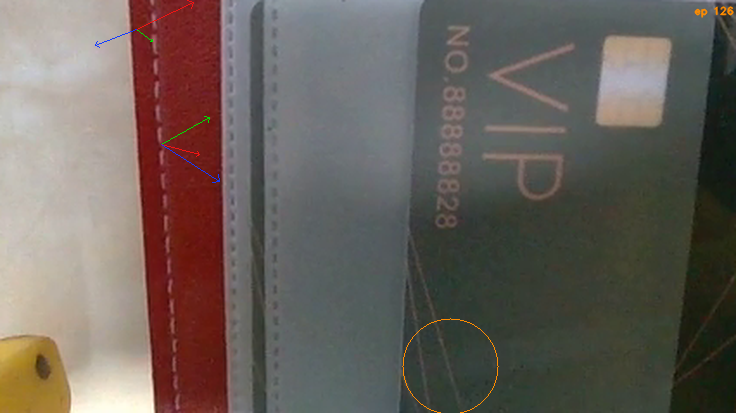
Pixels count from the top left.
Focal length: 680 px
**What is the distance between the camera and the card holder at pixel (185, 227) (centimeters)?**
9.1 cm.

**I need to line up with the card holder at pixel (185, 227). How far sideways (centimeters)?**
2.9 cm to the left.

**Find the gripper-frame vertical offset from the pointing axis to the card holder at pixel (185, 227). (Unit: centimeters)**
2.0 cm up.

